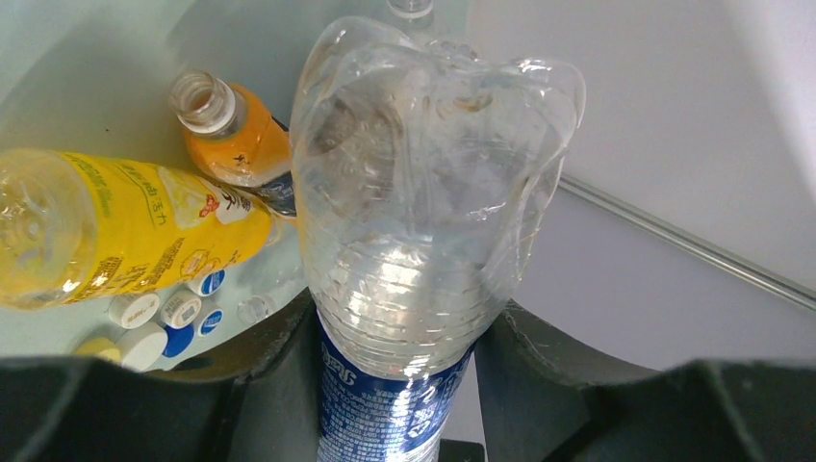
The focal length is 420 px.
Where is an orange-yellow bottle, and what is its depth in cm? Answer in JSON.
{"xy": [236, 140], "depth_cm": 22.8}
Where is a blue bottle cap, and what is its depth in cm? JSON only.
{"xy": [179, 336], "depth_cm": 34.2}
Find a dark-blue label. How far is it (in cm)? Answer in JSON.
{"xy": [383, 414], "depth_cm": 10.7}
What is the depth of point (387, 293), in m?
0.09
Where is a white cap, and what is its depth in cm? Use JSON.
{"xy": [134, 307], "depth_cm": 27.4}
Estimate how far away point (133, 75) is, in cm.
21.0
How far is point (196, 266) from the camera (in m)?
0.26
